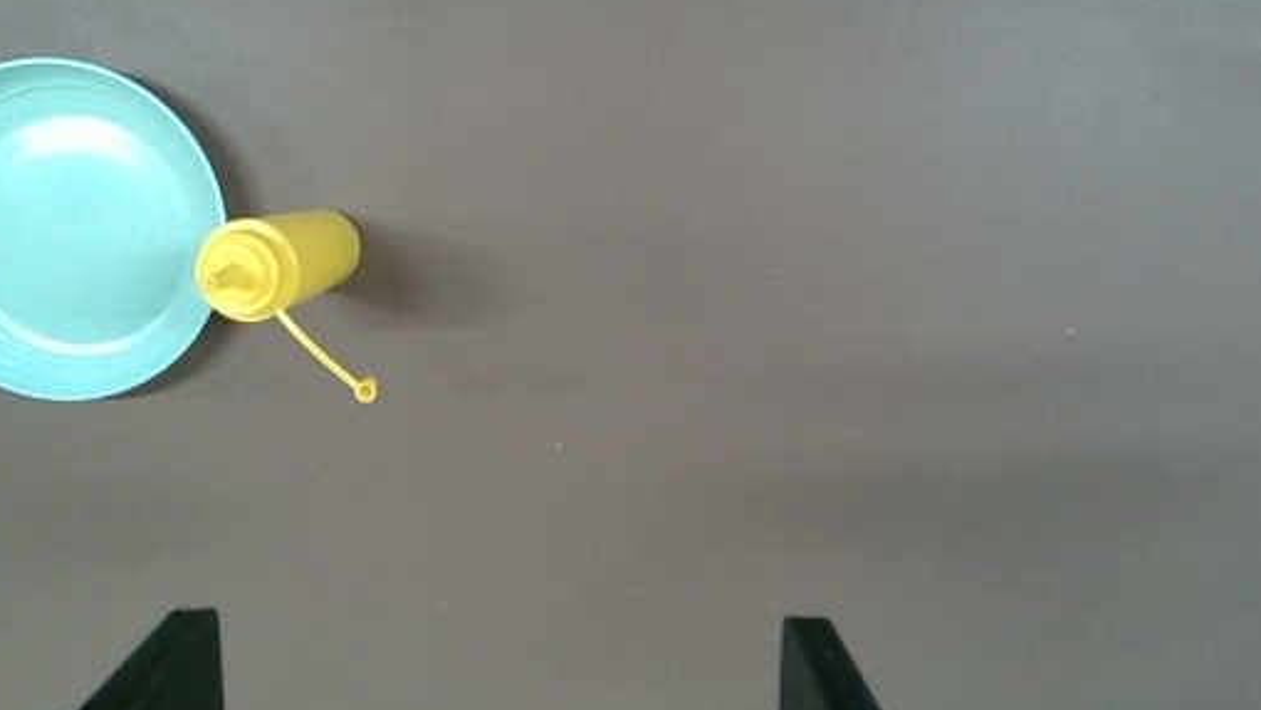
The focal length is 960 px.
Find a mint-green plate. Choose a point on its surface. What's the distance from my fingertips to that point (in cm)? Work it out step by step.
Where the fingertips would meet: at (509, 636), depth ≈ 16.4 cm
Mint-green plate: at (53, 199), depth ≈ 56.4 cm
Forward = object depth − fingertip depth = 56.4 − 16.4 = 40.0 cm
Right of the fingertips ≈ -29.7 cm
Down from the fingertips ≈ -11.3 cm
Distance = √(forward² + right² + down²) = √(40.0² + (-29.7)² + (-11.3)²) = 51.1 cm
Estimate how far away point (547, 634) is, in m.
0.61
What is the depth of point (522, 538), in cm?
59.9
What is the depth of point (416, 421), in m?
0.59
